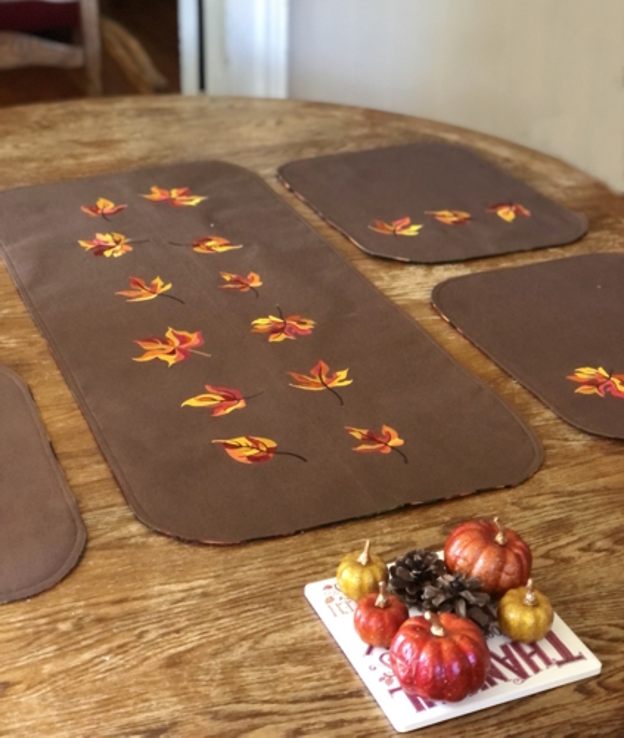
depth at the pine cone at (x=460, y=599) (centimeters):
128.6
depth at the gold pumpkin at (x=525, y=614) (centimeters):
128.5
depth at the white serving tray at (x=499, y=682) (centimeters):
126.0
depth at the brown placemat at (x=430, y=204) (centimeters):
208.2
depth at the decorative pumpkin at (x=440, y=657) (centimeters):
121.9
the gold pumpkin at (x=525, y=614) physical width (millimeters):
42
